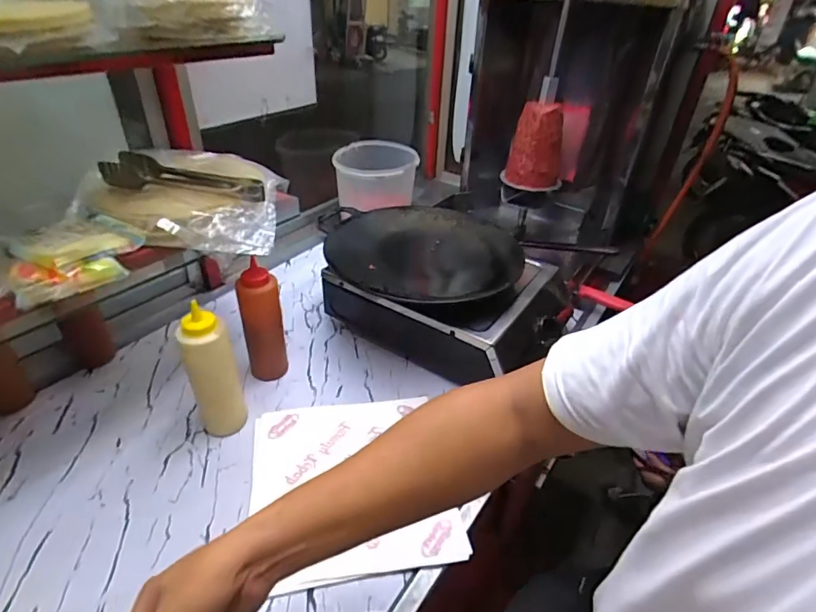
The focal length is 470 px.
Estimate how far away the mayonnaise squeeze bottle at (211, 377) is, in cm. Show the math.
Edges: (192, 299), (231, 434)
Physical size ≈ 18.9 cm
Apparent size = √((231 - 192)² + (434 - 299)²) = 141 px
Depth = focal length · physical size / apparent size = 470 · 18.9 / 141 = 63.0 cm
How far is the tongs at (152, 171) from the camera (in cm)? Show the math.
Edges: (97, 167), (264, 183)
Physical size ≈ 22.1 cm
Apparent size = √((264 - 97)² + (183 - 167)²) = 168 px
Depth = focal length · physical size / apparent size = 470 · 22.1 / 168 = 61.8 cm
